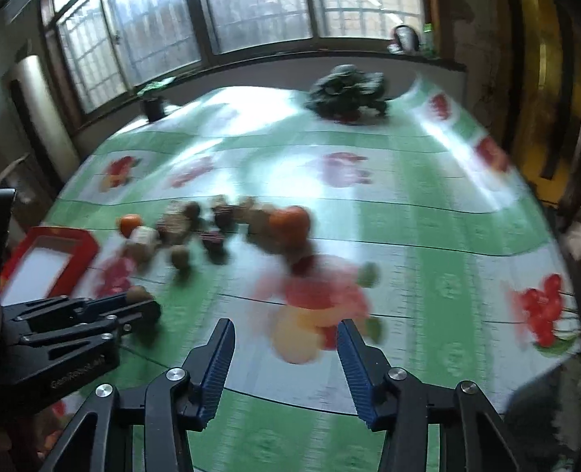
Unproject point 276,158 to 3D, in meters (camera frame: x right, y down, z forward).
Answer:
(-0.018, -0.110, 0.343)

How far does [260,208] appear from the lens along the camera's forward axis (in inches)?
8.52

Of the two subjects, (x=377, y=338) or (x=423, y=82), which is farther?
(x=423, y=82)

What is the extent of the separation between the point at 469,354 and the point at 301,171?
261 millimetres

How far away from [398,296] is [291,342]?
8.3 centimetres

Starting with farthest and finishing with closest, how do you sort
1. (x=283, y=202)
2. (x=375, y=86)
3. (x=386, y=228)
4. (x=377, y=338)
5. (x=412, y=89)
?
(x=412, y=89)
(x=375, y=86)
(x=283, y=202)
(x=386, y=228)
(x=377, y=338)

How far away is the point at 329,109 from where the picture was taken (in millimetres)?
449

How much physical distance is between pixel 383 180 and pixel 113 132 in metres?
1.913

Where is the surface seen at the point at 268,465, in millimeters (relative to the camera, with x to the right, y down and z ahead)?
(-11, 126, 96)

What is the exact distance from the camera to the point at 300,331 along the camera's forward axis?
15.9 cm

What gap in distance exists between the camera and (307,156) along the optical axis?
33.7cm

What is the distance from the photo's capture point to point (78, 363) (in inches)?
2.92

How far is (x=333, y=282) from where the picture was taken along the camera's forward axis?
0.184 metres

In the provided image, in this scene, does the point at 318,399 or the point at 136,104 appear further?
the point at 136,104

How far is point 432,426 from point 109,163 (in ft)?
2.009

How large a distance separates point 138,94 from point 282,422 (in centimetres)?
174.0

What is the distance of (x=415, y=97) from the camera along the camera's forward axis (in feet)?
1.468

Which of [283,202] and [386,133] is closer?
[283,202]

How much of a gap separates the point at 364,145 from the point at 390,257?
216mm

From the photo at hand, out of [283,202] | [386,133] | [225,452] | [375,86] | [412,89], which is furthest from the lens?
[412,89]

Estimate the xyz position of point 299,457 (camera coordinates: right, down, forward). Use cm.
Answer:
(0.6, 12.0, 9.8)

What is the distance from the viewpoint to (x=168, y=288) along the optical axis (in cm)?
20.0

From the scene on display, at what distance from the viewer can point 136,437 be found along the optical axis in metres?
0.105
